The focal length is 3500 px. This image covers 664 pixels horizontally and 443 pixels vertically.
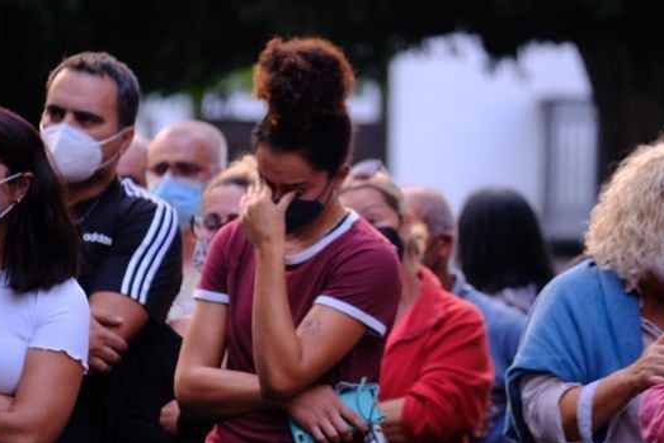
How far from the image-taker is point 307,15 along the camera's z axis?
23032 millimetres

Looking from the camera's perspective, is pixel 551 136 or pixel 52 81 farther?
pixel 551 136

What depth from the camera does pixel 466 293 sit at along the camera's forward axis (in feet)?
47.0

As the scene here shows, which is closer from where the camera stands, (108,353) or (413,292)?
(108,353)

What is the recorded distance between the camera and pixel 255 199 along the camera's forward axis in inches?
381

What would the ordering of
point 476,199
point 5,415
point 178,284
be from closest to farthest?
point 5,415 → point 178,284 → point 476,199

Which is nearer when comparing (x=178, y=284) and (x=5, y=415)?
(x=5, y=415)

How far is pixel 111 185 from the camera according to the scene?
10948 millimetres

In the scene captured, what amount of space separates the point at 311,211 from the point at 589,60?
50.3 ft

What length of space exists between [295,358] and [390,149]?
130 feet

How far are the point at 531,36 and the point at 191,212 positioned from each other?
11427mm

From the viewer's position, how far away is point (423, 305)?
12.4 metres

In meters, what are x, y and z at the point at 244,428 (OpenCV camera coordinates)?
(-0.24, 0.57, 9.68)

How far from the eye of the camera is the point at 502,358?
14.2 m

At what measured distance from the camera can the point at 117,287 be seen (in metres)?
10.4

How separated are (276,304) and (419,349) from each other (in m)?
2.99

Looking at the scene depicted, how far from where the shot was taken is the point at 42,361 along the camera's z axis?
8.92 meters

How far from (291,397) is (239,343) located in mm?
453

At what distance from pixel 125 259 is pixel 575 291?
142 cm

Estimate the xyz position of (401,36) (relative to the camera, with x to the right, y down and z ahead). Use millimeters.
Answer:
(514, -1366, 25788)

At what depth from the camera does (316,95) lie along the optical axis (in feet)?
31.8

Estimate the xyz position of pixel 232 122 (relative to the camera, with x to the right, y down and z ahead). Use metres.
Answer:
(-1.02, -1.02, 35.96)

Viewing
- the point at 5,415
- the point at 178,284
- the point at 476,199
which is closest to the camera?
the point at 5,415
